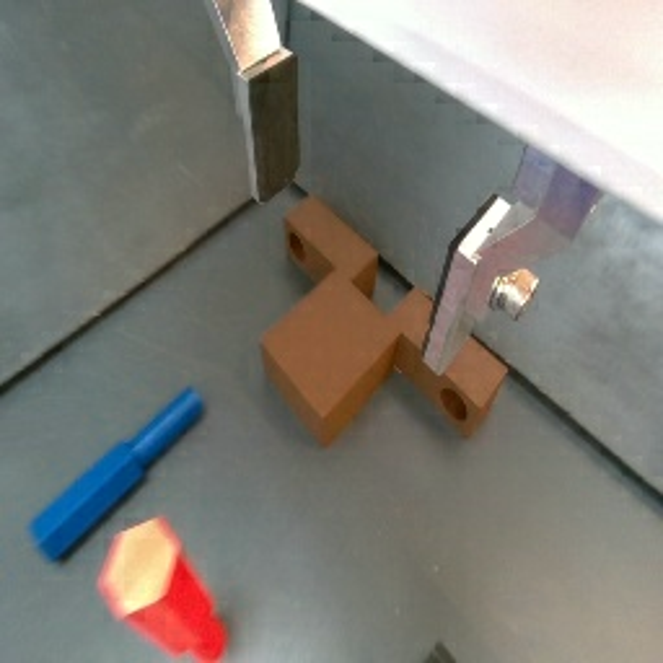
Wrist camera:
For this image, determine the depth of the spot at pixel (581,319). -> 254mm
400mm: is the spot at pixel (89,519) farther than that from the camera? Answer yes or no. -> no
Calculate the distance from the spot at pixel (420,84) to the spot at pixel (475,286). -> 241mm
